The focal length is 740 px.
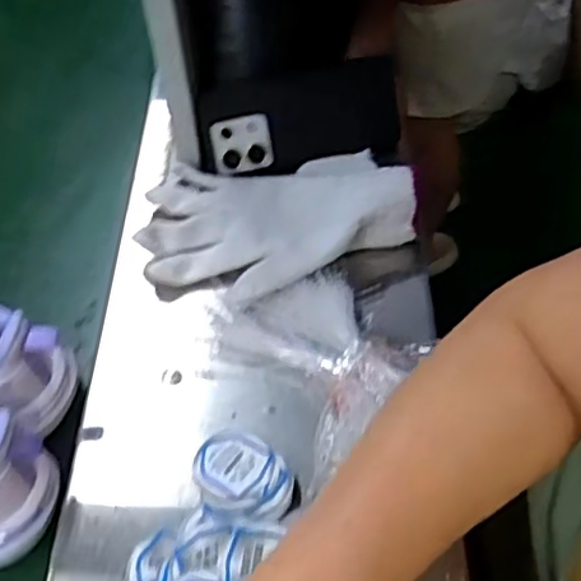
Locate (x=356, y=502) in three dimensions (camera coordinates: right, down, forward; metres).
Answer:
(0.027, 0.089, 0.326)

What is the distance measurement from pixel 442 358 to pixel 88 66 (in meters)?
0.554

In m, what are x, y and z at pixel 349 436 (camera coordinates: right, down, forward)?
(0.035, 0.086, 0.457)

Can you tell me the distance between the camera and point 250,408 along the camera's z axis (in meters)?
0.503

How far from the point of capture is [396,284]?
594 millimetres

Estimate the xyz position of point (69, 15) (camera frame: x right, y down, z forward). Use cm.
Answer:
(-25.9, -32.2, 83.4)

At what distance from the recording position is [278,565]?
304 millimetres

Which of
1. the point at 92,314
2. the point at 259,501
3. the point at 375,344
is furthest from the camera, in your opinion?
the point at 92,314

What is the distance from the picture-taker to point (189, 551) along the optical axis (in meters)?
0.432

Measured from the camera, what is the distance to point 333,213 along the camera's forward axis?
0.559 meters

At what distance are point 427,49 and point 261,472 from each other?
2.436 feet

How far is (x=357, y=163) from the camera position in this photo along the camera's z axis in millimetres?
595

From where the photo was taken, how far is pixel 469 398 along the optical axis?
34.8 centimetres

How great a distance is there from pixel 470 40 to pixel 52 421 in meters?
0.794

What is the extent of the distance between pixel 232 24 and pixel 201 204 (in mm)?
144

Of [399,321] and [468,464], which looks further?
[399,321]

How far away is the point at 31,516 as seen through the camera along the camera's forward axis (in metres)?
0.451

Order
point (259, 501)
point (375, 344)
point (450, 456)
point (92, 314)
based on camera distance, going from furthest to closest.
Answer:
point (92, 314)
point (375, 344)
point (259, 501)
point (450, 456)

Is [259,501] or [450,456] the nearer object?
[450,456]

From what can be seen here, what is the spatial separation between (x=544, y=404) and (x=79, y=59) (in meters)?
0.622

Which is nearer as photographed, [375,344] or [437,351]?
[437,351]

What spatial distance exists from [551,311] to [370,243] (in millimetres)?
215

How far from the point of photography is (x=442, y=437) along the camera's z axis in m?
0.343
